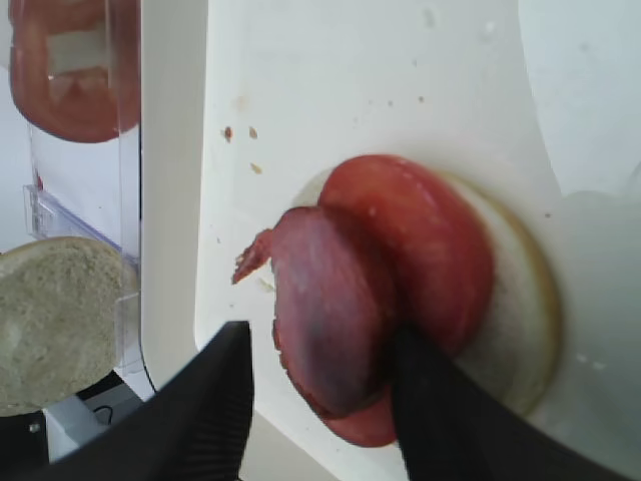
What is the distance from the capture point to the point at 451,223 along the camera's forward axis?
11.7 cm

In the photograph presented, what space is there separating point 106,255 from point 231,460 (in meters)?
0.18

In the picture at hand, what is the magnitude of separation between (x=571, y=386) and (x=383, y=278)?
5.9 cm

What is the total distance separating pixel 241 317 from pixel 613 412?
0.15 meters

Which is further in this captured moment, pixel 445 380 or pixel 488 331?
pixel 488 331

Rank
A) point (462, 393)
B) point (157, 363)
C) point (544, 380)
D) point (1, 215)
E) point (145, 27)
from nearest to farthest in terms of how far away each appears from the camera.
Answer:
1. point (462, 393)
2. point (544, 380)
3. point (145, 27)
4. point (157, 363)
5. point (1, 215)

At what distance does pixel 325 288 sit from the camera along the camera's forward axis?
119 millimetres

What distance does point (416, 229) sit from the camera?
12.1cm

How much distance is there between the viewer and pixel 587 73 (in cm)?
11.2

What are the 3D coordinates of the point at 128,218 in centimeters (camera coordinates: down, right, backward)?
(-0.3, -10.8, -27.1)

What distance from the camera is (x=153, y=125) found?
198 mm

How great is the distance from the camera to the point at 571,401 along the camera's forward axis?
0.425 feet

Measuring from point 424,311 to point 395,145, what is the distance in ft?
0.17

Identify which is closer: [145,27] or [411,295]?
[411,295]

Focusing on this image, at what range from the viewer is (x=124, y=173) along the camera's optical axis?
0.27 meters

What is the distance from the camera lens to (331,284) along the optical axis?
118 mm

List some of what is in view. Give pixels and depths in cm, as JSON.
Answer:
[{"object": "meat patty", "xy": [327, 312], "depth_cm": 11.9}, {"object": "tomato slices", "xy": [436, 252], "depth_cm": 11.9}]

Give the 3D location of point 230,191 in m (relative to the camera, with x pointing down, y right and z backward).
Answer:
(-0.014, -0.039, -0.206)
